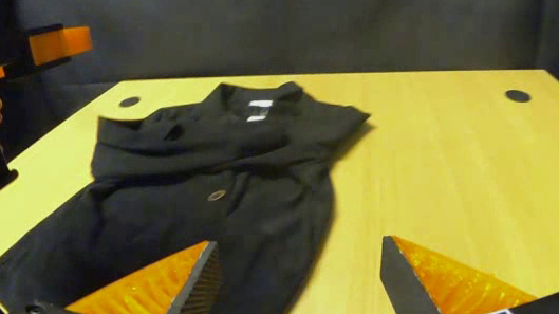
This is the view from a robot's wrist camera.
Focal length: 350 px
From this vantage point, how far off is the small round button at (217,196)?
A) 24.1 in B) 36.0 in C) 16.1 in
C
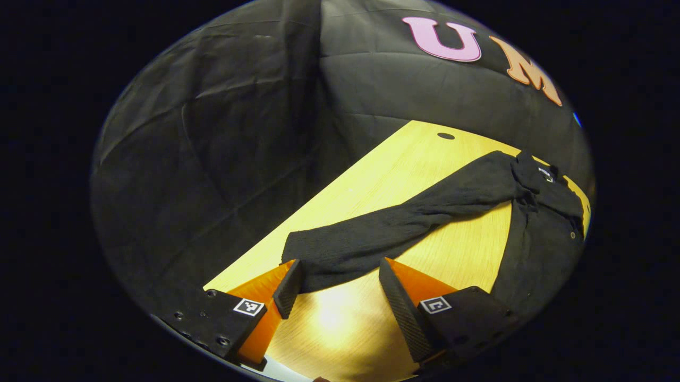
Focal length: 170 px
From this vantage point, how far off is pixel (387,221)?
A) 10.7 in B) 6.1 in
B
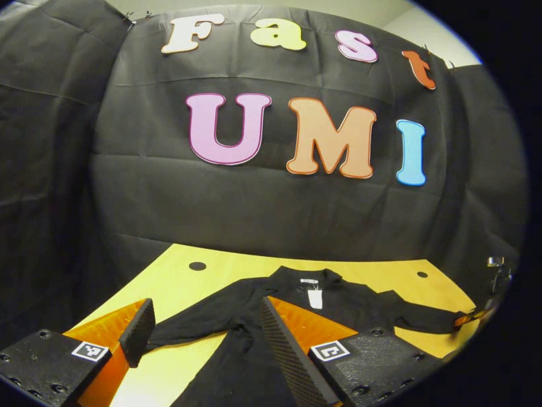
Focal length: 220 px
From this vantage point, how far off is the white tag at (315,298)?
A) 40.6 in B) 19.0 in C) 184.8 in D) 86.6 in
B
